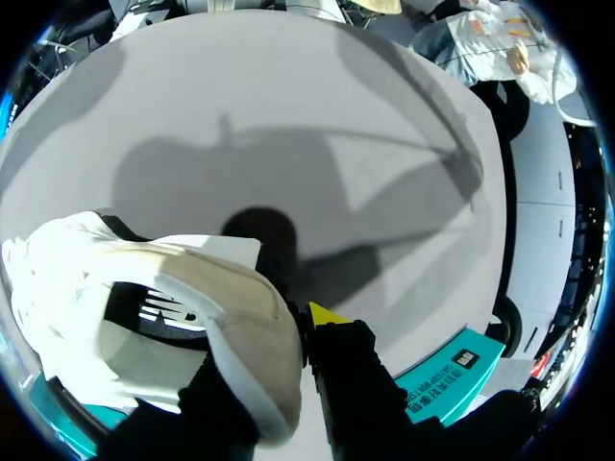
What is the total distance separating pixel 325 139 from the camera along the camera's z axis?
195 millimetres

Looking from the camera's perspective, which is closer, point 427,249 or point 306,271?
point 306,271

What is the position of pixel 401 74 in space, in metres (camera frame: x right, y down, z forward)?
(0.158, -0.246, 0.222)

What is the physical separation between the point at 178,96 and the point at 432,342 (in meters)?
0.55

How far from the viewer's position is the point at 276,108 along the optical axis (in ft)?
0.58

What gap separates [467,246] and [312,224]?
33.1 centimetres

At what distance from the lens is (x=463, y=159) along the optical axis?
0.917ft

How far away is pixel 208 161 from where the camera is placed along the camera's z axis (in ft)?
0.54

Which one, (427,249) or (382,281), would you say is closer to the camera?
(382,281)

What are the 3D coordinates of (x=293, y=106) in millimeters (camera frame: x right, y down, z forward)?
(-8, -127, 181)

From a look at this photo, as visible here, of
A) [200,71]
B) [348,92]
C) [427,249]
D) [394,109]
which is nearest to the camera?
[200,71]

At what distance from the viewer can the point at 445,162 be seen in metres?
0.26

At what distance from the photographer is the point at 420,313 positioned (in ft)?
0.87

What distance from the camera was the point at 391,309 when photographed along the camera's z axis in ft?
0.80

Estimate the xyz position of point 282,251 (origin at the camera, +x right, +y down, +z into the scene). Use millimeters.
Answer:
(-17, 20, 192)

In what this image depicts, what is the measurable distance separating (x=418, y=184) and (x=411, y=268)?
11.5 centimetres

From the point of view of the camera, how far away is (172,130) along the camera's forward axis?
14.9 cm

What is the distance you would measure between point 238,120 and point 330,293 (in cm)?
20.0

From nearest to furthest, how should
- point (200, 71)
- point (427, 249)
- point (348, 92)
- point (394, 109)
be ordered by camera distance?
point (200, 71)
point (348, 92)
point (394, 109)
point (427, 249)

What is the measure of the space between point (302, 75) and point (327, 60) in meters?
0.05

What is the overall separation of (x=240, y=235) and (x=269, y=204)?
39 millimetres

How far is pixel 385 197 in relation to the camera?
0.730 ft

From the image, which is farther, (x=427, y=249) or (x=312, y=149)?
(x=427, y=249)
